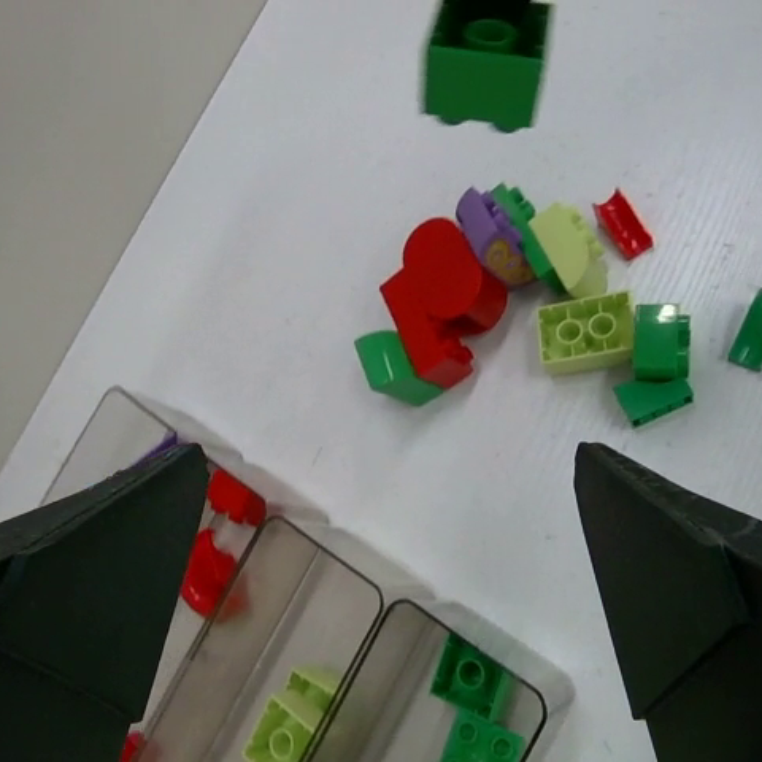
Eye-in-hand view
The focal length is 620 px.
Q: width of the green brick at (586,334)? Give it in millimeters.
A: 46
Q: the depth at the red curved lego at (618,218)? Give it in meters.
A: 0.329
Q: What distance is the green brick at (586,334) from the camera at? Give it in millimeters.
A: 313
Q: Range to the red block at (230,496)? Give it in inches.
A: 13.8
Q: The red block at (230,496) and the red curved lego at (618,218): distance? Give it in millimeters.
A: 261
